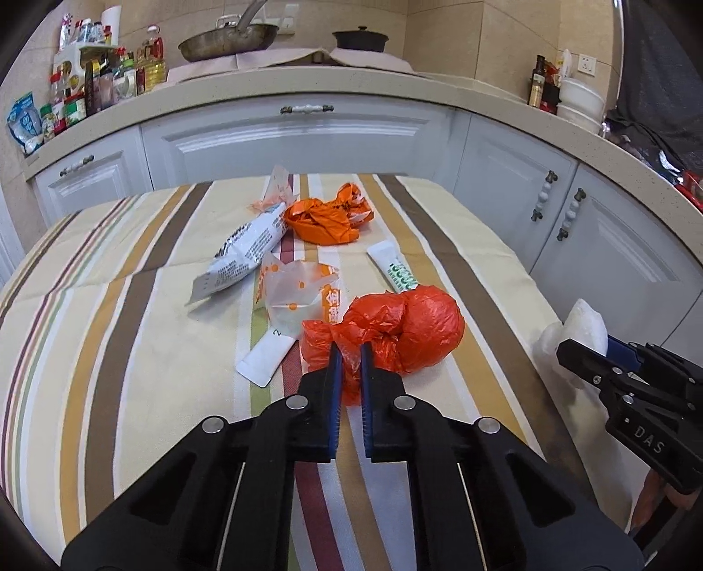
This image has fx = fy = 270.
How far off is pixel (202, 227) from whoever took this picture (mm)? 260 mm.
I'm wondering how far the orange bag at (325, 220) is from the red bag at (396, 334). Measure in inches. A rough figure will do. 5 in.
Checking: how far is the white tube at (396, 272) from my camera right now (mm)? 208 mm.
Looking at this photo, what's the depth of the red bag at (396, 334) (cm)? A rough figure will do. 13 cm.
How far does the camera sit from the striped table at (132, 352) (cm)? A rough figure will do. 14 cm.
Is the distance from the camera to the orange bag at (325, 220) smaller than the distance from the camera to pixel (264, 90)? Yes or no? Yes.
